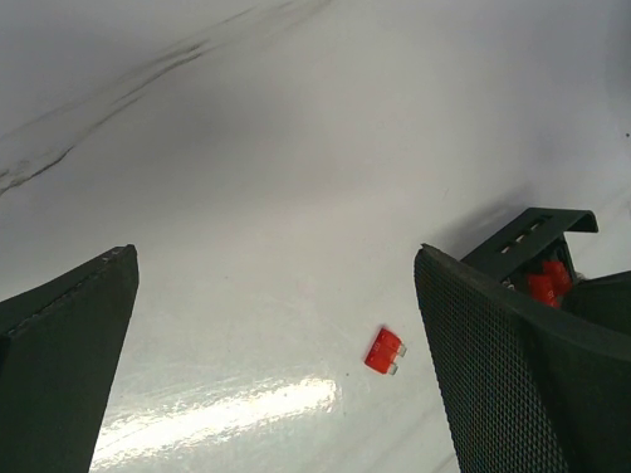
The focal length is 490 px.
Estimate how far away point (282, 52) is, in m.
0.206
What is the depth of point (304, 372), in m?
0.217
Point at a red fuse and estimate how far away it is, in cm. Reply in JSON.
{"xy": [389, 347], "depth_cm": 23.4}
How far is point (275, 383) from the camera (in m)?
0.211
